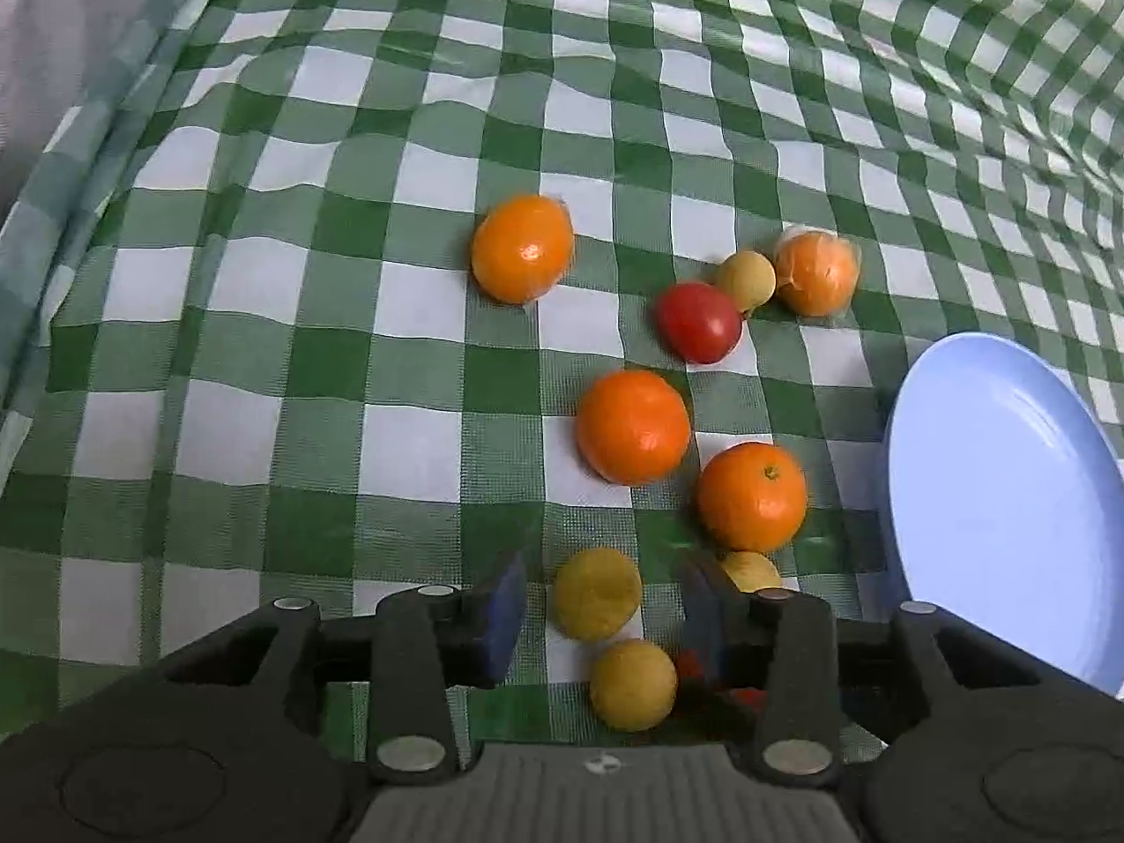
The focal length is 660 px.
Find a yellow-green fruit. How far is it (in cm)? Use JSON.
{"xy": [633, 677], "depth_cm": 17.8}
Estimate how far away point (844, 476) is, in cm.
26.1
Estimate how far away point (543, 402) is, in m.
0.233
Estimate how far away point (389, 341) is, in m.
0.222
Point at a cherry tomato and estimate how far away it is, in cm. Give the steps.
Pixel: (696, 319)
Endpoints: (667, 291), (729, 352)
Span in the image = sqrt((729 - 667)^2 + (352 - 291)^2) = 87 px
Physical span ≈ 3.4 cm
Distance = focal length * physical span / span in the image = 660 * 3.4 / 87 = 25.8 cm
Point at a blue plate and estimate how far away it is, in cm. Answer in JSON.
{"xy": [1015, 525], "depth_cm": 27.5}
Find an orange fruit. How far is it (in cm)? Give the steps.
Pixel: (633, 422)
Endpoints: (613, 372), (649, 481)
Span in the image = sqrt((649 - 613)^2 + (481 - 372)^2) = 115 px
Physical span ≈ 3.8 cm
Distance = focal length * physical span / span in the image = 660 * 3.8 / 115 = 21.8 cm
